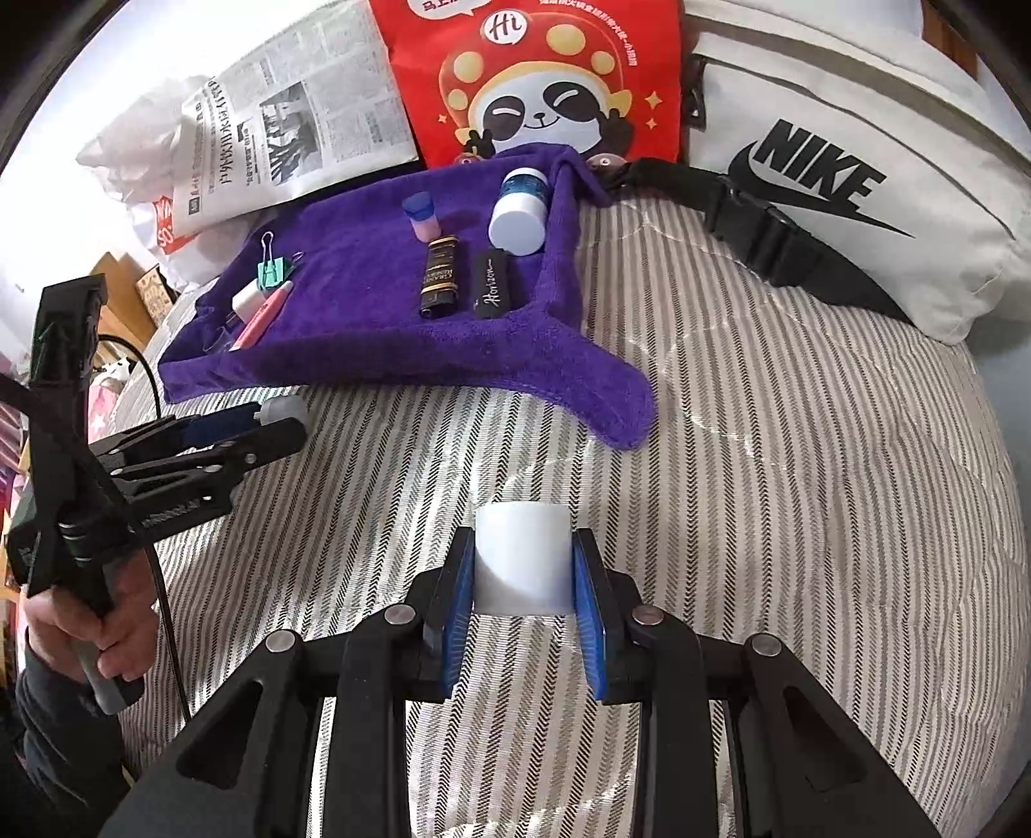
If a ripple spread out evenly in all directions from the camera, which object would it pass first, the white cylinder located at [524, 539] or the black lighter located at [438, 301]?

The white cylinder.

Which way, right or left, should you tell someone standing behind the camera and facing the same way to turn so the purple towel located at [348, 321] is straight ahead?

Left.

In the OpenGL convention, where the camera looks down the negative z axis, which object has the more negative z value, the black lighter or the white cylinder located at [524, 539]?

The black lighter.

